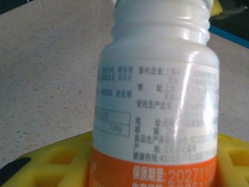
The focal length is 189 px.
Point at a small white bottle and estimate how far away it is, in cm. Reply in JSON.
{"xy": [155, 95], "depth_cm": 5.4}
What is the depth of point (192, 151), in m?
0.06
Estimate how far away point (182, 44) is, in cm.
5.8
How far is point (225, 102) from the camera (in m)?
0.41
